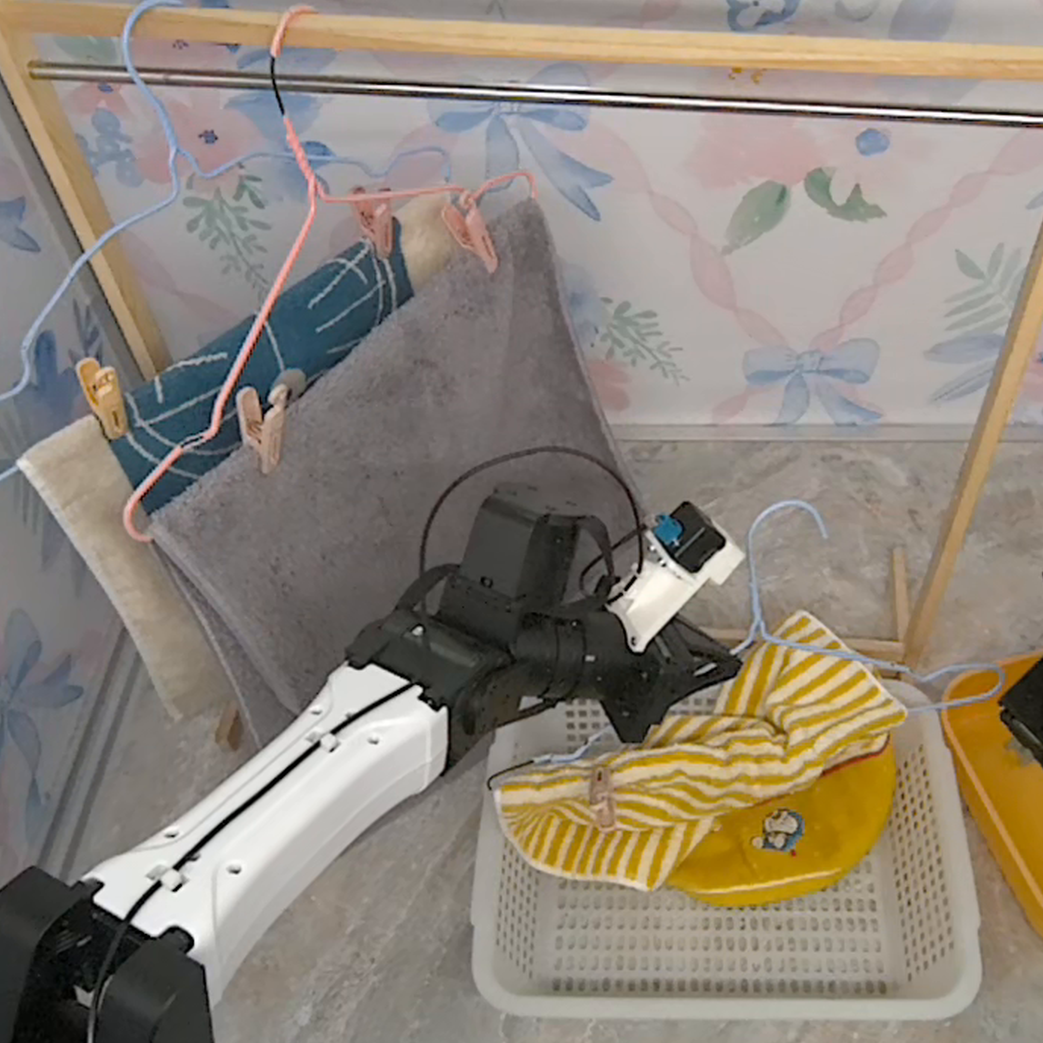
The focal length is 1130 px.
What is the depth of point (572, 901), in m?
0.891
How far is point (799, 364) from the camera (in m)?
1.210
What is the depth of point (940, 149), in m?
1.019
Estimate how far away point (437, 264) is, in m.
0.849
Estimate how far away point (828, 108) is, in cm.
60.5
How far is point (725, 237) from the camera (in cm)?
108.9
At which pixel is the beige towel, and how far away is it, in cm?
(84, 479), 71.3 cm
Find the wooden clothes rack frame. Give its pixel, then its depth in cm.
(3, 14), 60.3 cm
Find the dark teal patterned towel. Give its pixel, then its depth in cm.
(178, 413), 73.1 cm
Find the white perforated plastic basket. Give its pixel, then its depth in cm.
(898, 934), 87.5 cm
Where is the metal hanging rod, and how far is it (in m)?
(81, 70), 0.632 m
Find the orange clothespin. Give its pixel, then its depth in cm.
(100, 384), 66.6 cm
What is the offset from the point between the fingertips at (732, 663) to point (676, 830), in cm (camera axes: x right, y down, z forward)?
-3.8, 13.4, 7.1
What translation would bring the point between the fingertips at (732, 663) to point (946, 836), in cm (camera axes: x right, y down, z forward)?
16.2, 13.3, 4.9
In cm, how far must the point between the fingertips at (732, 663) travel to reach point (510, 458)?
23.4
